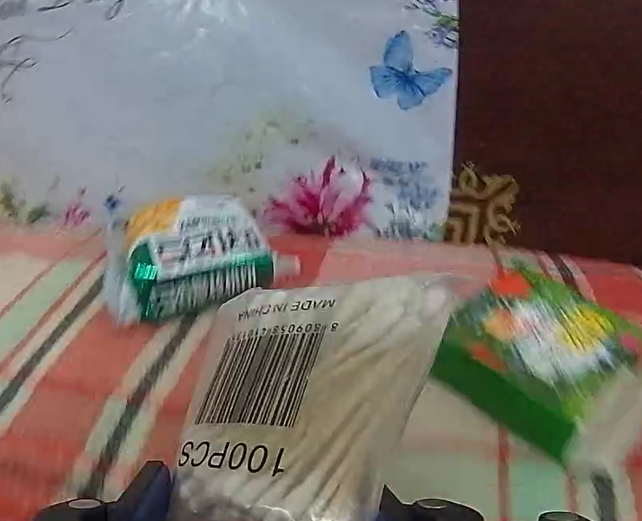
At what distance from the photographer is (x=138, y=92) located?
0.278 m

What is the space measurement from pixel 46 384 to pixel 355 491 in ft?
0.421

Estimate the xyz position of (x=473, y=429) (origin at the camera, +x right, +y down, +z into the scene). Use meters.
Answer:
(0.048, 0.051, 0.174)

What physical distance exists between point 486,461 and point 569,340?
0.050 metres

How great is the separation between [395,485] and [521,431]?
0.044m

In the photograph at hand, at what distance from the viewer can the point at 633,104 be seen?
0.247m

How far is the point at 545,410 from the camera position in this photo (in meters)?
0.160

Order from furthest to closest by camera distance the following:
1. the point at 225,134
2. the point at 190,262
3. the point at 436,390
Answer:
the point at 225,134 → the point at 190,262 → the point at 436,390

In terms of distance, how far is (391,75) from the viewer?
26.2 centimetres

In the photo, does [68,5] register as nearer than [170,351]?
No

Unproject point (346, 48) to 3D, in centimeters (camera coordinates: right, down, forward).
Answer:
(1.3, -9.8, 25.9)

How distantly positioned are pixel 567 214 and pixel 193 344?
191 millimetres

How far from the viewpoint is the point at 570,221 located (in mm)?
278

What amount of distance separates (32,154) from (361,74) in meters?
0.184

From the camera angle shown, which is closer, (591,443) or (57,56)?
(591,443)

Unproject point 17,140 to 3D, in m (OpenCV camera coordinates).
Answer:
(-0.168, -0.073, 0.298)

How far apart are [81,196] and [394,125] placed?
0.173m

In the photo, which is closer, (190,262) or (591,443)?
(591,443)

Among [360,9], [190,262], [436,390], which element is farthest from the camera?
[360,9]

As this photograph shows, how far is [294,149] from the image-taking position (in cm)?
28.4

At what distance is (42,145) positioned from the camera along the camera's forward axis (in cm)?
29.7

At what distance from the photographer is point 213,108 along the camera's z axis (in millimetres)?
279

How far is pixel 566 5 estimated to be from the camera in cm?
23.4
